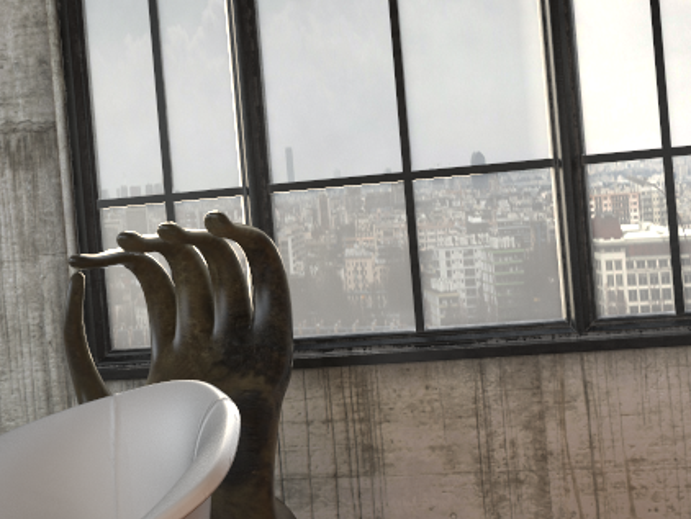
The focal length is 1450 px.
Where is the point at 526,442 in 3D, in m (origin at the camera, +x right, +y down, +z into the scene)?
(0.61, 0.61, 4.83)

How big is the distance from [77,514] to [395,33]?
2002 mm

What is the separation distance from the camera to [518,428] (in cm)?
484

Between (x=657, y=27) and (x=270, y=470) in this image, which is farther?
(x=657, y=27)

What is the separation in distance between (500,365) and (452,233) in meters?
0.49

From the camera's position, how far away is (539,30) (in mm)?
4864

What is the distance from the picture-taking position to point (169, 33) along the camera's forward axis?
5.24 metres

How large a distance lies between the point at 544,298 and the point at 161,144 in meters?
1.49

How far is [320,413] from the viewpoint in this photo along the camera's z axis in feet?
16.5

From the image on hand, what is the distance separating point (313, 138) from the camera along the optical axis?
5106 mm

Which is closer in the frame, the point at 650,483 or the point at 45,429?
the point at 45,429

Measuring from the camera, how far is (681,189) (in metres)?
4.76

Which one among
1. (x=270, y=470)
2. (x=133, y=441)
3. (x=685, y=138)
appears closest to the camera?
(x=133, y=441)

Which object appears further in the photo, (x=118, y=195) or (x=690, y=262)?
(x=118, y=195)

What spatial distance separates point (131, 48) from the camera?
5.28 meters

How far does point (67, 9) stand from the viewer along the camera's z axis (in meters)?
5.31

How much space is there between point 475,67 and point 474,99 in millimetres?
106

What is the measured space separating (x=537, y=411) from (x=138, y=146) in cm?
173

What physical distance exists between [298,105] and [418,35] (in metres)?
0.49

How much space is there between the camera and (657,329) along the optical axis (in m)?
4.76

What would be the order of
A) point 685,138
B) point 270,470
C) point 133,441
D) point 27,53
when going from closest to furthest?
point 133,441 < point 270,470 < point 685,138 < point 27,53

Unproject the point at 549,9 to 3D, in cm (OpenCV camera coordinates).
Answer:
(68, -84, 482)

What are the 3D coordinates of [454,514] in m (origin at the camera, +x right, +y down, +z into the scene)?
(0.37, 0.86, 4.91)
